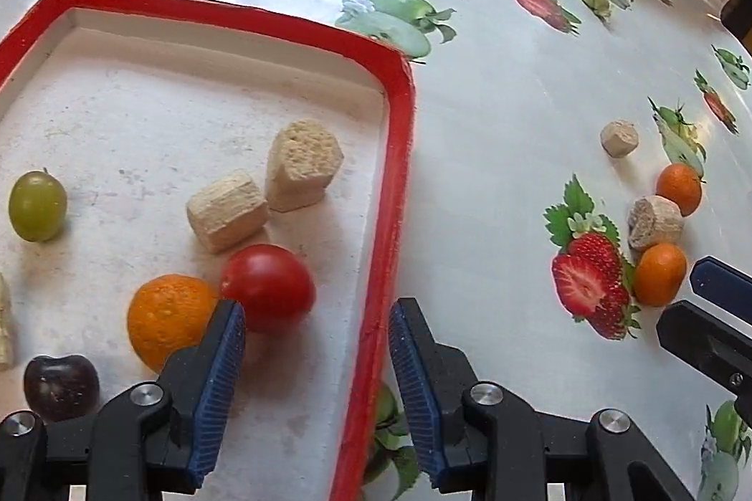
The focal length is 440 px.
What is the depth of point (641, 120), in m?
0.28
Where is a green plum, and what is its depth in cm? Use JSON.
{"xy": [36, 206], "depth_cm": 14.6}
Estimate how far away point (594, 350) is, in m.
0.17
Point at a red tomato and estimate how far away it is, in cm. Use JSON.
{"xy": [272, 284], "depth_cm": 14.2}
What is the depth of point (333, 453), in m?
0.14
